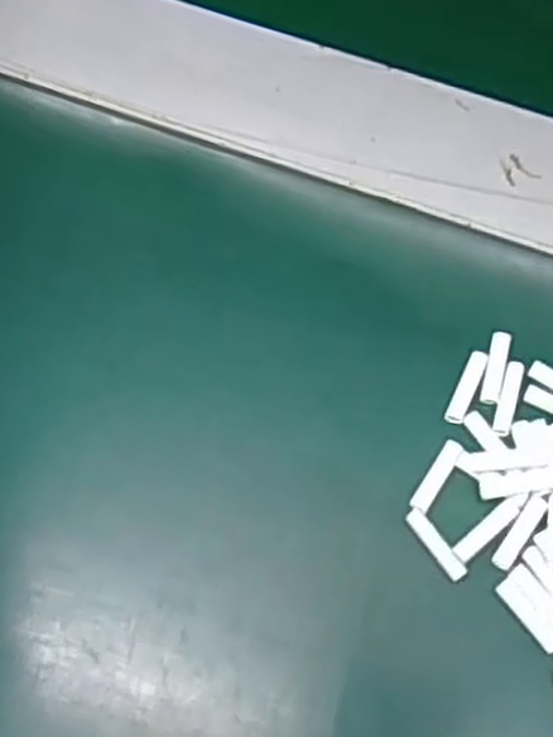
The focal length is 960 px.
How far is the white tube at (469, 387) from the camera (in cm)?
28.8
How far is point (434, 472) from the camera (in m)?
0.276
